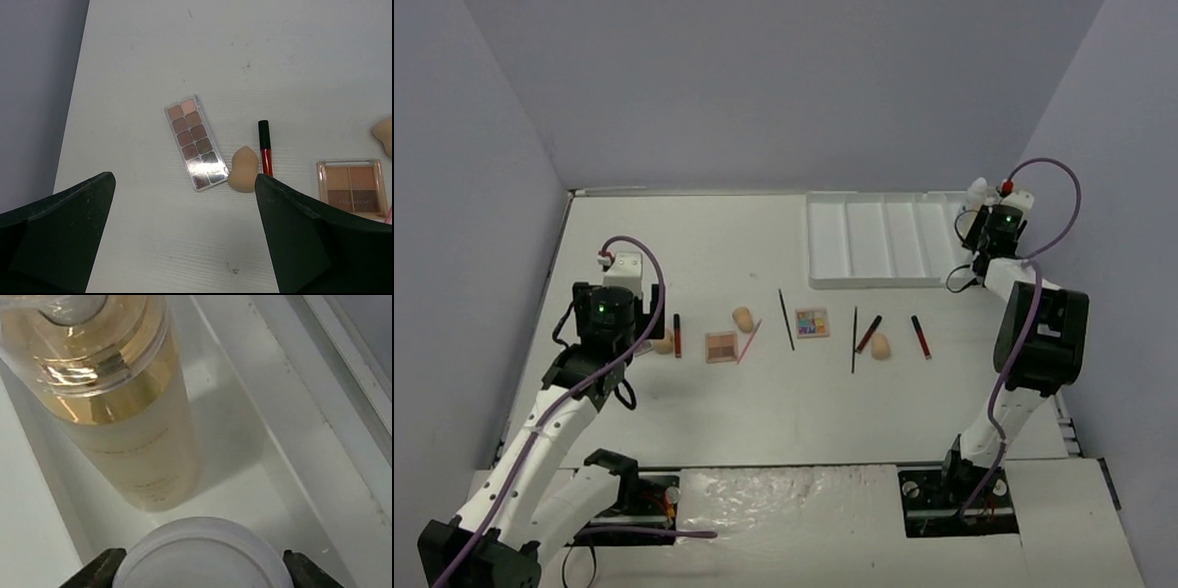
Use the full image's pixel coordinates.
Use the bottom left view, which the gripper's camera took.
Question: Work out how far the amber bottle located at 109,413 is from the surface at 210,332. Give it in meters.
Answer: 0.126

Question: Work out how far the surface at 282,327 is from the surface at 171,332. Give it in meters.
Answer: 0.176

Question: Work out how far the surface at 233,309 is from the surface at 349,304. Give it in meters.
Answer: 0.075

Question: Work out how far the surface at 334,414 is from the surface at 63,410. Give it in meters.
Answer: 0.179

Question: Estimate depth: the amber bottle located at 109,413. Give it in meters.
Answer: 0.134

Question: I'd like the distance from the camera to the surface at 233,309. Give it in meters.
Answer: 0.281

